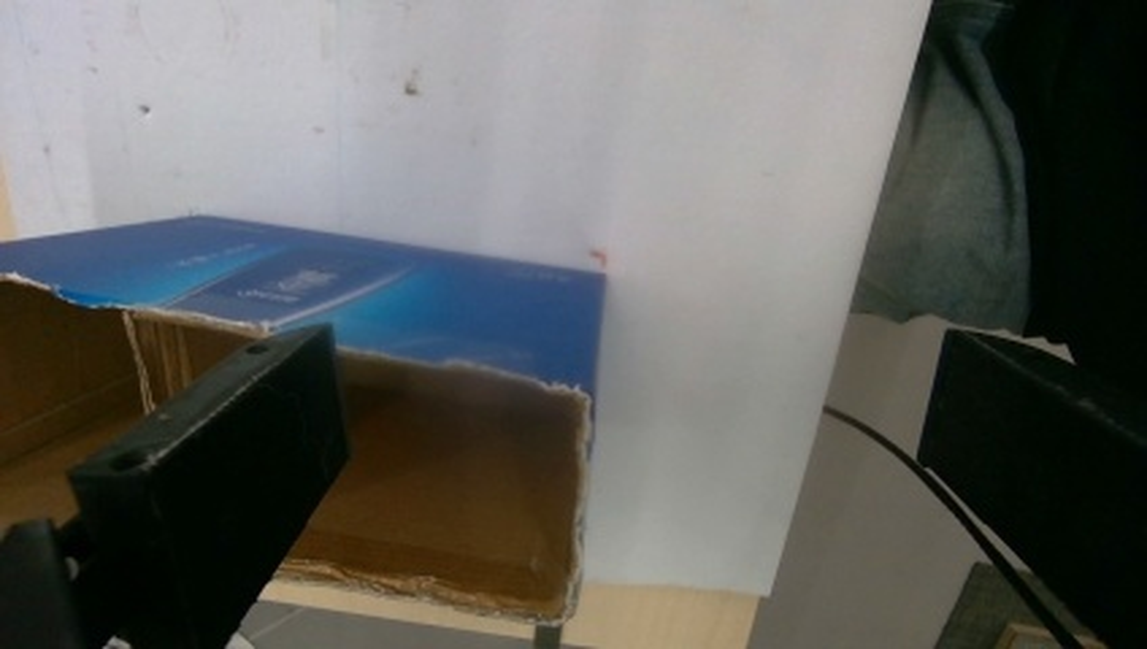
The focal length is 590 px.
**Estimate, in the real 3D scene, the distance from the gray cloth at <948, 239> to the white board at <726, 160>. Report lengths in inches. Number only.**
7.4

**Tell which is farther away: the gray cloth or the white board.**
gray cloth

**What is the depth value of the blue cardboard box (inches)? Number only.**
14.4

